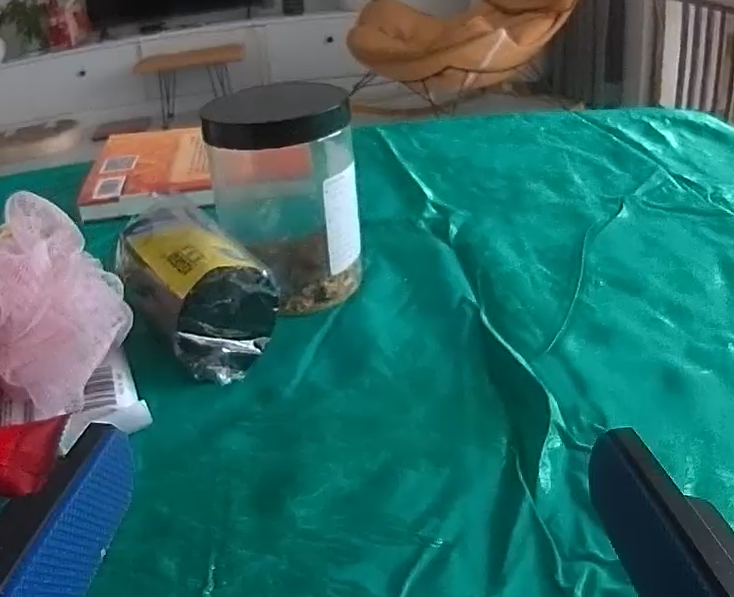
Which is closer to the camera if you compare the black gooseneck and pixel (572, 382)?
black gooseneck not visible

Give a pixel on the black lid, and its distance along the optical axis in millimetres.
(276, 118), 296mm

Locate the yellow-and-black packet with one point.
(205, 290)

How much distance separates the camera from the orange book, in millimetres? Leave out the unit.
508

